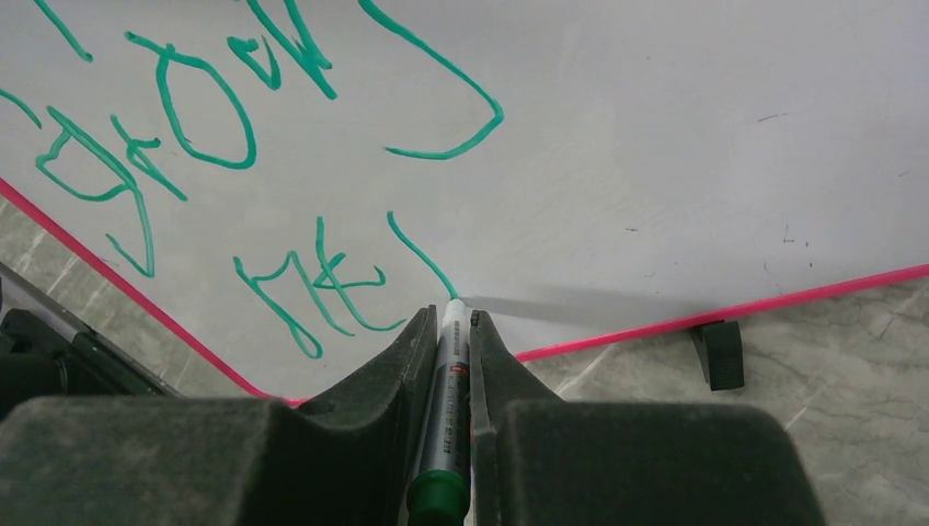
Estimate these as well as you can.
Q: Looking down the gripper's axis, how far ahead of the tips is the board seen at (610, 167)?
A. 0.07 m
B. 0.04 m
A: B
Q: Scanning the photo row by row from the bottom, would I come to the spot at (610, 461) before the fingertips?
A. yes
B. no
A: A
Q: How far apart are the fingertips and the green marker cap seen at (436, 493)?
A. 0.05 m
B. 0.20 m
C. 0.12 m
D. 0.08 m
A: D
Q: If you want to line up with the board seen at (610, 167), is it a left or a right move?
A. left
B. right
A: B
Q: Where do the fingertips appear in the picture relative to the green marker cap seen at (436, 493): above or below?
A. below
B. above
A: B
